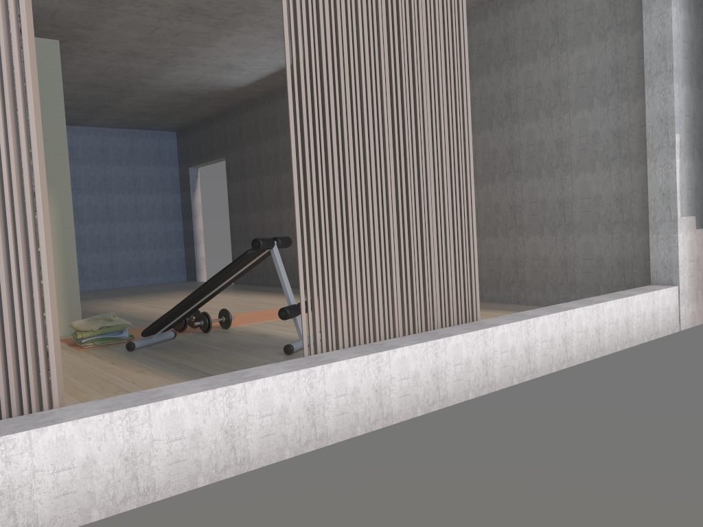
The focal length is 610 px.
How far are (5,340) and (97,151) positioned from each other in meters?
9.40

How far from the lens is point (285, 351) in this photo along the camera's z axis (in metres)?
3.84

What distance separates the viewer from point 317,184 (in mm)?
2572

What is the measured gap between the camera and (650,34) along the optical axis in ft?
13.6

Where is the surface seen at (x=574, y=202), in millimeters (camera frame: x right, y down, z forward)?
(1847, -508, 5031)

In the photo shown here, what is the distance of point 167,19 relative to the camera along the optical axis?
5.52 metres

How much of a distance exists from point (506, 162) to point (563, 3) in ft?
4.48

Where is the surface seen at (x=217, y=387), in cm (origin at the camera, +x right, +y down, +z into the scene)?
(-45, 42, 205)

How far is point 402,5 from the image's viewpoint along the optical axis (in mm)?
2820

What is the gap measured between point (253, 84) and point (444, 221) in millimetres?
5776

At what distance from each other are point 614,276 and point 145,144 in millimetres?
8692

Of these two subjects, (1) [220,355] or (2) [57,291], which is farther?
(2) [57,291]

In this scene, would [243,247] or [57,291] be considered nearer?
[57,291]

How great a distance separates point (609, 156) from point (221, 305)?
4.27 m

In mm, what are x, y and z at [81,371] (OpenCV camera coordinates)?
(-1642, 657, 3701)

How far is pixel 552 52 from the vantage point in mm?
5083

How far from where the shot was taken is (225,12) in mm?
5438

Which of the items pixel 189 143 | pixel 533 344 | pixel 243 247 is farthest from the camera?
pixel 189 143

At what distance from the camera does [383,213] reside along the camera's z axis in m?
2.77

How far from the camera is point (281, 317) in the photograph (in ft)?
12.7

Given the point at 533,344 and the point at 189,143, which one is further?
the point at 189,143

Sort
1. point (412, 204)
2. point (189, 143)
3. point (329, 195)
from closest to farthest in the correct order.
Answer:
point (329, 195)
point (412, 204)
point (189, 143)

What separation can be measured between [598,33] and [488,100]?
1136mm
